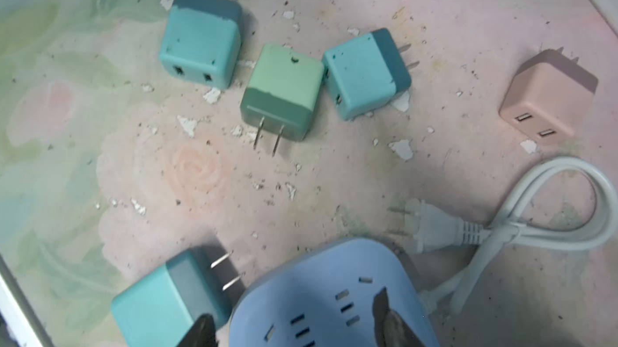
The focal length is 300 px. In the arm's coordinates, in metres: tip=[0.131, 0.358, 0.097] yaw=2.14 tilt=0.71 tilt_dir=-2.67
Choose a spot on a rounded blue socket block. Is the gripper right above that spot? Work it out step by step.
Rounded blue socket block: pixel (308, 304)
Spot straight below the gripper: (283, 292)
Gap right in the image ≈ 0.013 m
Gap up in the image ≈ -0.006 m
Image right, in the arm's axes = (cos(yaw), sin(yaw)) = (cos(2.14), sin(2.14)) = (-0.539, 0.842)
Image up, in the arm's axes = (-sin(yaw), cos(yaw)) = (-0.842, -0.539)
Move = gap right × image right + gap up × image up = 0.013 × (-0.539, 0.842) + (-0.006) × (-0.842, -0.539) = (-0.002, 0.014) m
Goal = tip + move = (0.131, 0.358) + (-0.002, 0.014) = (0.129, 0.372) m
Length of the move = √((-0.002)² + 0.014²) = 0.014 m
Lined up (within 0.02 m)? 0.014 < 0.02, so yes
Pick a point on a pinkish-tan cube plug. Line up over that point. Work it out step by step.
Pinkish-tan cube plug: pixel (546, 105)
Spot straight below the gripper: (283, 292)
Gap right in the image ≈ 0.168 m
Gap up in the image ≈ 0.103 m
Image right, in the arm's axes = (cos(yaw), sin(yaw)) = (cos(2.14), sin(2.14)) = (-0.539, 0.842)
Image up, in the arm's axes = (-sin(yaw), cos(yaw)) = (-0.842, -0.539)
Move = gap right × image right + gap up × image up = 0.168 × (-0.539, 0.842) + 0.103 × (-0.842, -0.539) = (-0.177, 0.086) m
Goal = tip + move = (0.131, 0.358) + (-0.177, 0.086) = (-0.046, 0.444) m
Length of the move = √((-0.177)² + 0.086²) = 0.197 m
Lined up to begin with (within 0.02 m)? 0.197 ≥ 0.02, so no
